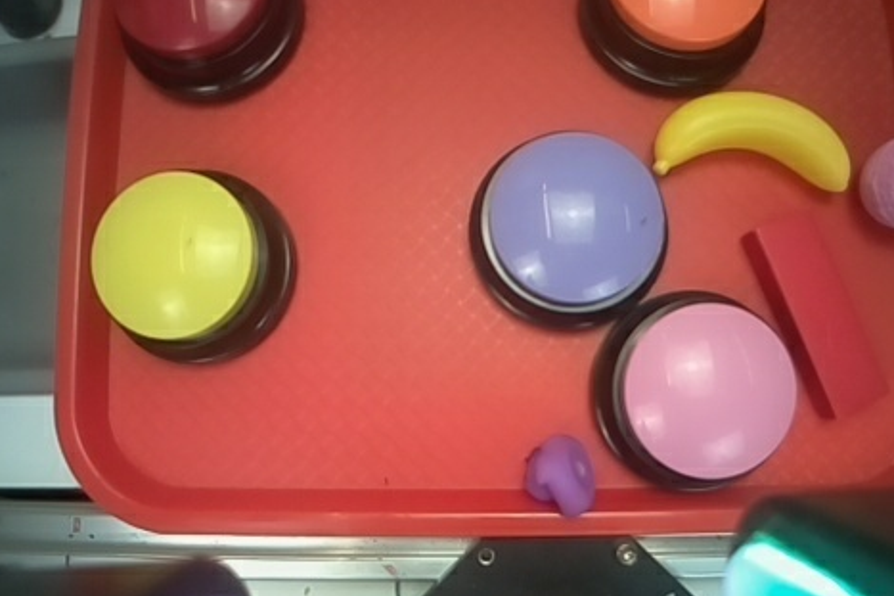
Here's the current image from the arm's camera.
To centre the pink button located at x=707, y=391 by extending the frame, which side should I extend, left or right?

right

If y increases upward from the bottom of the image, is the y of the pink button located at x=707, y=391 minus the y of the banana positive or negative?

negative

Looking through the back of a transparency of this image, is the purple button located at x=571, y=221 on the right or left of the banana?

right

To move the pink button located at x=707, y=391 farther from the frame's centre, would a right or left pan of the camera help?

left

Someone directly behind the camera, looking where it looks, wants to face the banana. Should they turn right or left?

right

